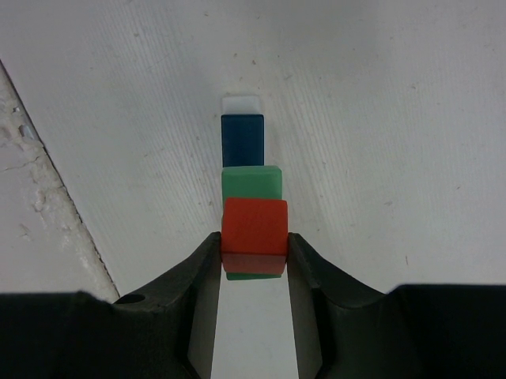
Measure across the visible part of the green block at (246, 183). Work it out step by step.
Actual span ~ 2.9 cm
Edge pixels: (222, 185), (281, 182)
Span in pixels = sqrt((281 - 222)**2 + (185 - 182)**2) = 59 px
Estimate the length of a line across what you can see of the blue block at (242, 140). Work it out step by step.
Actual span ~ 2.9 cm
Edge pixels: (222, 140), (263, 140)
Span in pixels = 263 - 222 = 41 px
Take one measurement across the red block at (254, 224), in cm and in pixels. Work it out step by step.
Actual span ~ 3.6 cm
Edge pixels: (253, 273), (256, 199)
Span in pixels = sqrt((256 - 253)**2 + (273 - 199)**2) = 74 px
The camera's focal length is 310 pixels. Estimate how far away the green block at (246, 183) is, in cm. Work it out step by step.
Distance = focal length * actual span / span in pixels = 310 * 2.9 / 59 = 15.2 cm
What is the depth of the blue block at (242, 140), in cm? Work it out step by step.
Distance = focal length * actual span / span in pixels = 310 * 2.9 / 41 = 21.9 cm
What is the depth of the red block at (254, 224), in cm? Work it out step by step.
Distance = focal length * actual span / span in pixels = 310 * 3.6 / 74 = 15.1 cm
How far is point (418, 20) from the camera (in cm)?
23.9
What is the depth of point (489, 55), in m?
0.246
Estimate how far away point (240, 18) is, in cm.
23.5
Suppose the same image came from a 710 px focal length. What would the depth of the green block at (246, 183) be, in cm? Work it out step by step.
Distance = focal length * actual span / span in pixels = 710 * 2.9 / 59 = 34.9 cm
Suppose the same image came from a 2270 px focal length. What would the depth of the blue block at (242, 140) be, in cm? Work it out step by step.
Distance = focal length * actual span / span in pixels = 2270 * 2.9 / 41 = 160.6 cm
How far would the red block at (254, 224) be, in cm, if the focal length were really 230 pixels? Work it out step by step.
Distance = focal length * actual span / span in pixels = 230 * 3.6 / 74 = 11.2 cm
